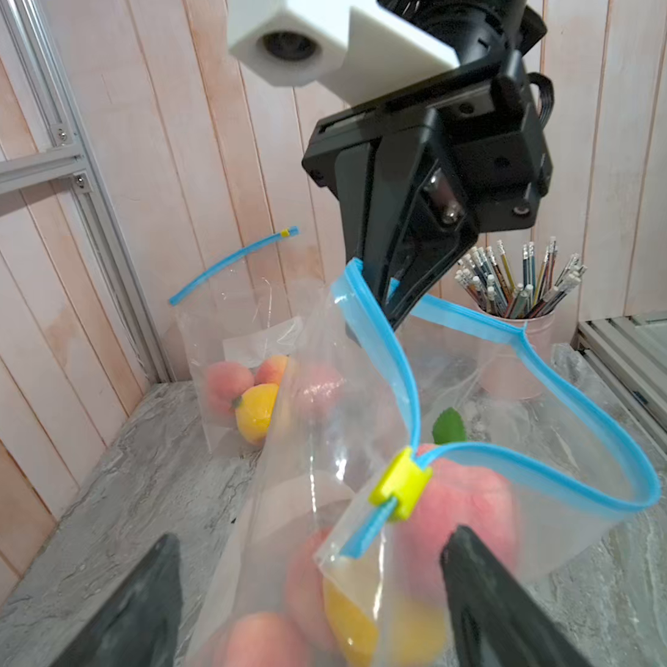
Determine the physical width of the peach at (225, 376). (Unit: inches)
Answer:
2.5 in
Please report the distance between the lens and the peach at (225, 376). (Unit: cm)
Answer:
55.0 cm
